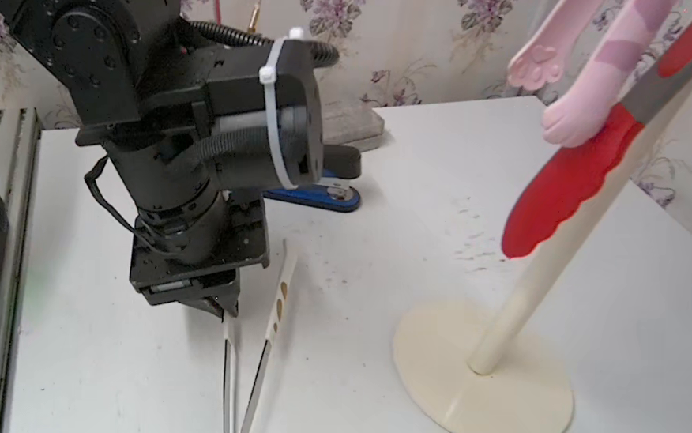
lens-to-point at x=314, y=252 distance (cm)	55
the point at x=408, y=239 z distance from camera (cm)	60
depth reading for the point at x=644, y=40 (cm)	28
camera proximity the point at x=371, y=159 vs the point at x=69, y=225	point at x=69, y=225
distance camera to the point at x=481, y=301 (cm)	55
